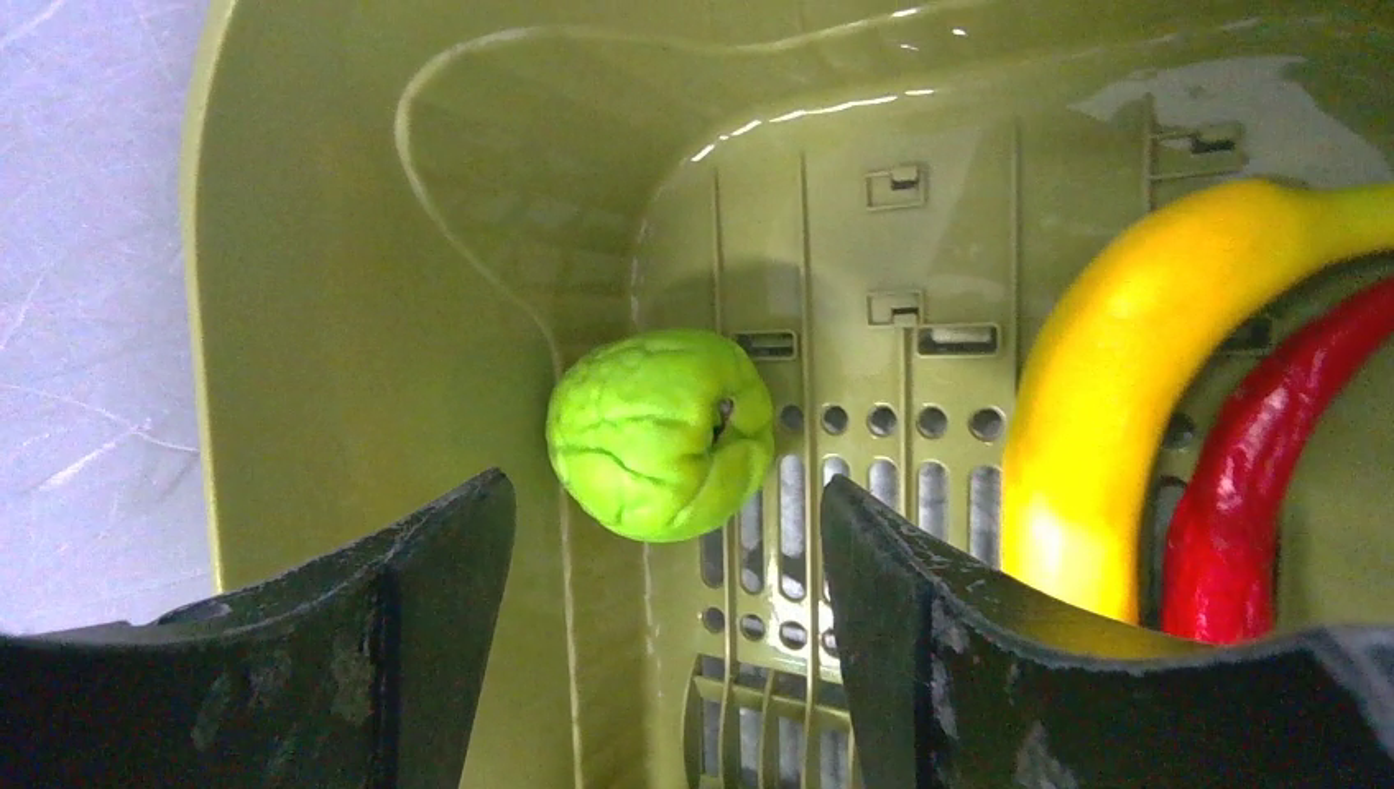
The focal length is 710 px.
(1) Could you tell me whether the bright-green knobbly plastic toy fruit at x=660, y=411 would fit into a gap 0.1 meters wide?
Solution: yes
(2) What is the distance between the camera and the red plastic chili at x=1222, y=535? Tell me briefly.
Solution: Maybe 0.166 meters.
